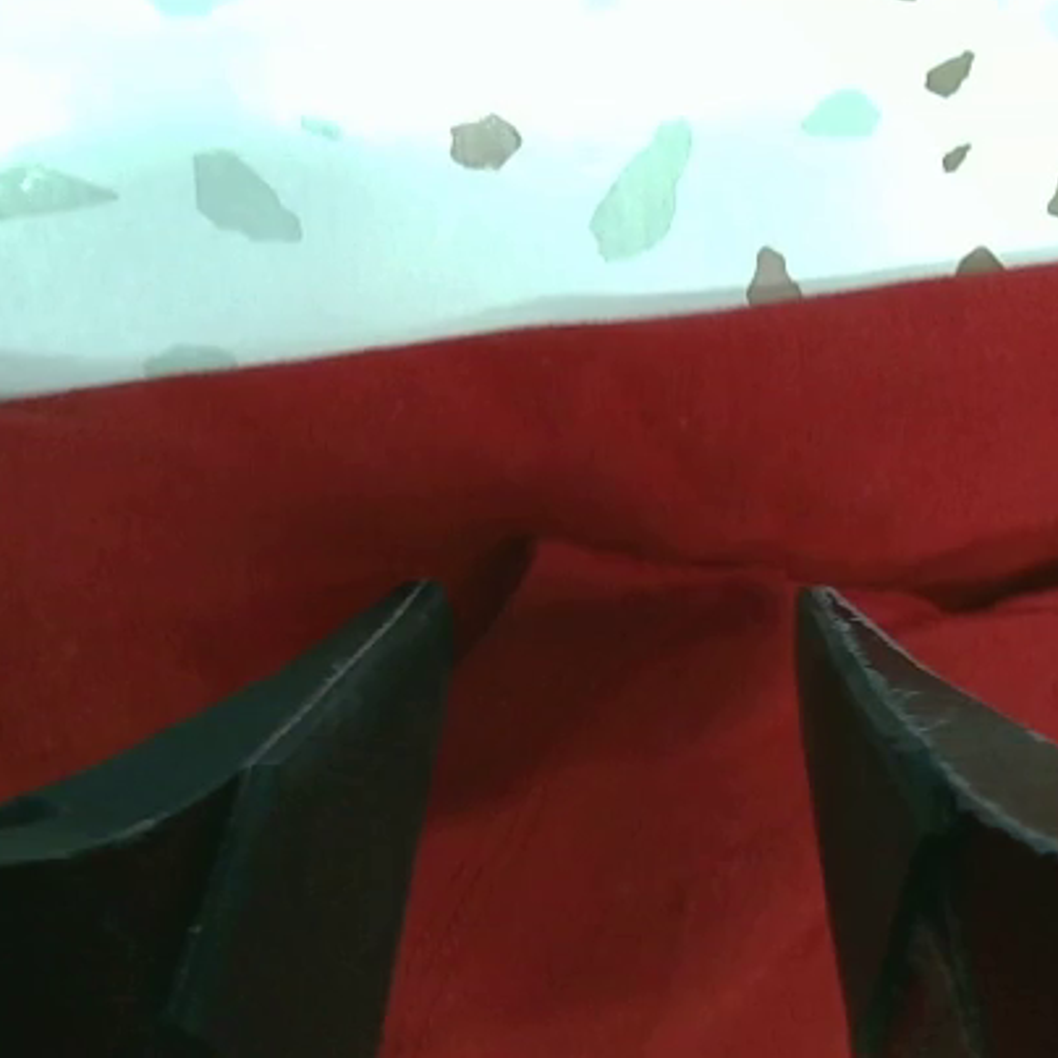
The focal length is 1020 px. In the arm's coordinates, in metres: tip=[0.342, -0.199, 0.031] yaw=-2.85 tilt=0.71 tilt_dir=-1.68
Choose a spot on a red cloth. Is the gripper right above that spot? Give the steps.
Red cloth: pixel (870, 430)
Going straight down, the gripper lands at: (605, 591)
Error right in the picture ≈ 0.048 m
Error up in the picture ≈ 0.020 m
Picture right, in the arm's axes = (cos(yaw), sin(yaw)) = (cos(-2.85), sin(-2.85)) = (-0.958, -0.287)
Picture up, in the arm's axes = (-sin(yaw), cos(yaw)) = (0.287, -0.958)
Move = error right × picture right + error up × picture up = 0.048 × (-0.958, -0.287) + 0.020 × (0.287, -0.958) = (-0.040, -0.033) m
Target = tip + move = (0.342, -0.199) + (-0.040, -0.033) = (0.302, -0.232) m
Distance to move = √((-0.040)² + (-0.033)²) = 0.052 m
Lined up (within 0.02 m)? 0.052 ≥ 0.02, so no
